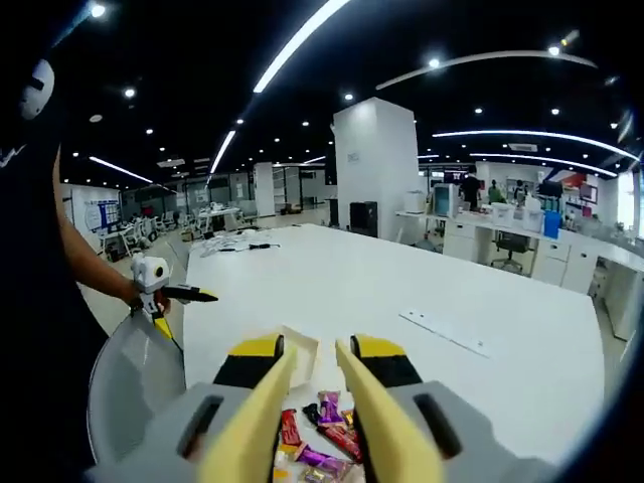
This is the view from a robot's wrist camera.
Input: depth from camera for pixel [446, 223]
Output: Approximately 209.6 centimetres.
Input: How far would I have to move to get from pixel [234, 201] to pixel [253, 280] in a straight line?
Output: About 570.2 centimetres, straight-line.
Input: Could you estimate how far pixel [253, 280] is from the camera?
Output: Maybe 86.4 centimetres.
